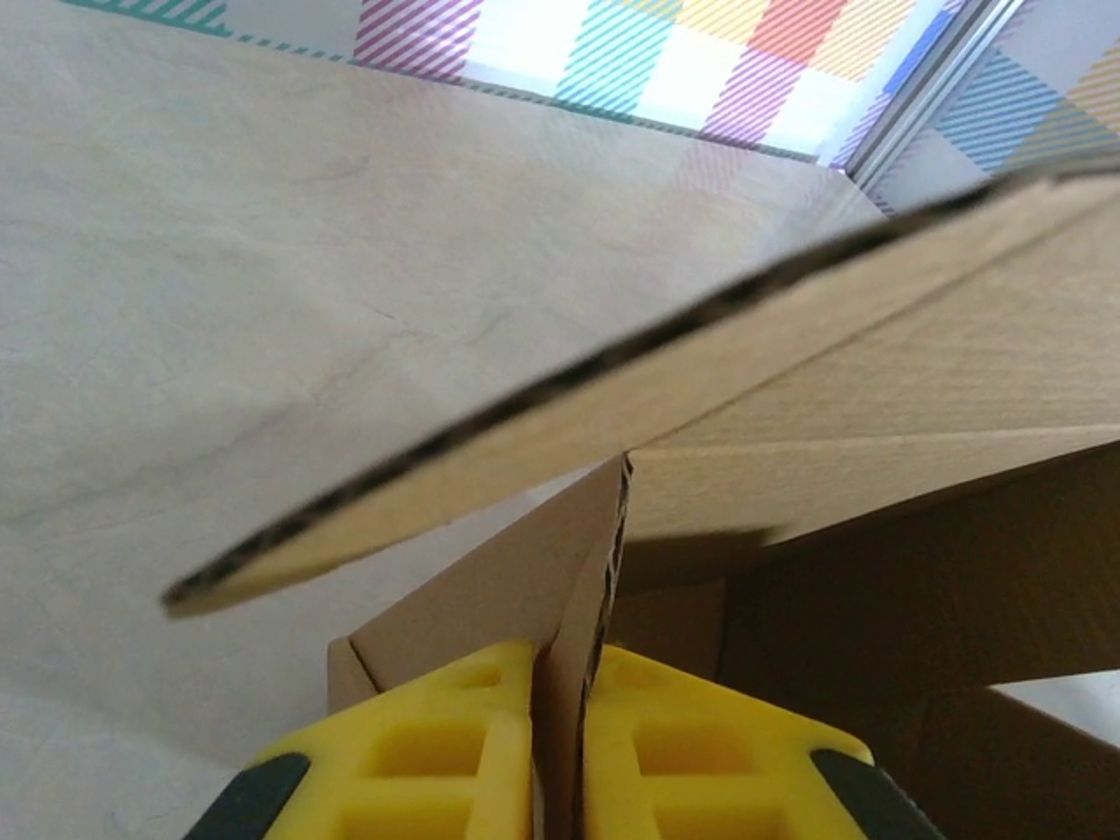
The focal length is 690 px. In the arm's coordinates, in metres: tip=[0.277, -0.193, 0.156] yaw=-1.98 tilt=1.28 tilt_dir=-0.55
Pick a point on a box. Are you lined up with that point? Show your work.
Box: pixel (954, 520)
Spot straight below the gripper: (555, 682)
Error right in the picture ~ 0.116 m
Error up in the picture ~ 0.066 m
Picture right, in the arm's axes = (cos(yaw), sin(yaw)) = (cos(-1.98), sin(-1.98)) = (-0.398, -0.917)
Picture up, in the arm's axes = (-sin(yaw), cos(yaw)) = (0.917, -0.398)
Move = error right * picture right + error up * picture up = 0.116 * (-0.398, -0.917) + 0.066 * (0.917, -0.398) = (0.014, -0.133) m
Target = tip + move = (0.277, -0.193) + (0.014, -0.133) = (0.291, -0.326) m
Length of the move = sqrt(0.014**2 + (-0.133)**2) = 0.134 m
Lined up (within 0.02 m)? 0.134 >= 0.02, so no
